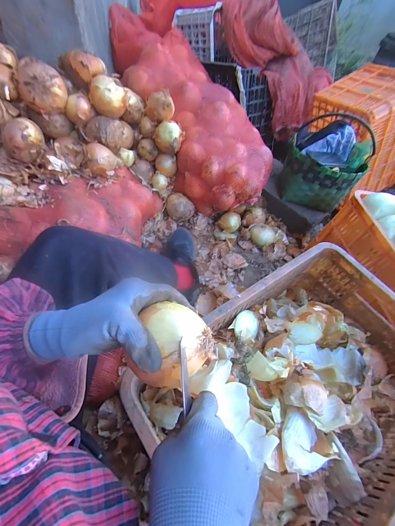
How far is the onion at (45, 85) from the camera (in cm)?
62.5
